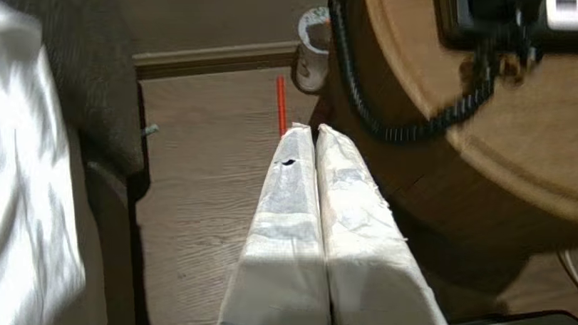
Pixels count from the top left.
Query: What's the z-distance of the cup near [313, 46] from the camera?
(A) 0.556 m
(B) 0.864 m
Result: B
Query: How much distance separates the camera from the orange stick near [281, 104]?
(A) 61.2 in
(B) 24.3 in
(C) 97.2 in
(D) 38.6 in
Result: D
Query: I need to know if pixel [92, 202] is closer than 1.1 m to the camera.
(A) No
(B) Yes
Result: B
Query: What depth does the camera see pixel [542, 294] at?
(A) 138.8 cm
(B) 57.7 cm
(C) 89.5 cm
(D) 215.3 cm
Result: C
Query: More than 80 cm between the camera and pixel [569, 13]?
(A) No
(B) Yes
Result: A
